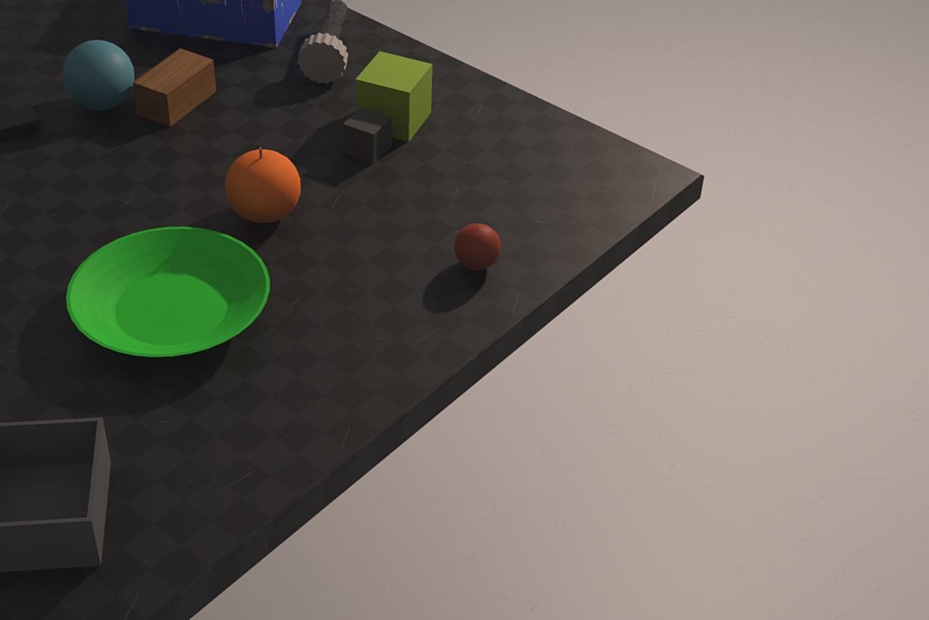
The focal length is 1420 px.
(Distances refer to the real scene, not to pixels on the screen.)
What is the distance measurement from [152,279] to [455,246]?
0.255 meters

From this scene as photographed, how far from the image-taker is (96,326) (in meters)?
1.126

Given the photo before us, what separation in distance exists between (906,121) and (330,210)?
70.96 inches

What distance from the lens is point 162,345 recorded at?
112.8 centimetres

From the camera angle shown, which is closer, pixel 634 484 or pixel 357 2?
pixel 634 484

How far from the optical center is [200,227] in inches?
49.15

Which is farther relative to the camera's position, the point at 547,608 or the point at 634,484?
the point at 634,484

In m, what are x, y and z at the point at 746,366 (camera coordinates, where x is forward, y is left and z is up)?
(2.219, -0.441, -0.089)

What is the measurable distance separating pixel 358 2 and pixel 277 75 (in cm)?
164.3

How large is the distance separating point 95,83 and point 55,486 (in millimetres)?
469

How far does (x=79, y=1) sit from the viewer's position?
1535 millimetres

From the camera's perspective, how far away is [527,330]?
118.6 cm

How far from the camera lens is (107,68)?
1.336 m

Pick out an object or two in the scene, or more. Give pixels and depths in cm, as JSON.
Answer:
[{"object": "cube", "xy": [396, 91], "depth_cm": 132.8}, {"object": "ball", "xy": [477, 247], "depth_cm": 119.1}]

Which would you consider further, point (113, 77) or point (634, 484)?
point (634, 484)

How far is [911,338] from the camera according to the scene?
89.90 inches

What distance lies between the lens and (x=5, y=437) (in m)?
1.005

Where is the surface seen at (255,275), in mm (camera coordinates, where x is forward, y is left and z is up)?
(1172, 172, 28)
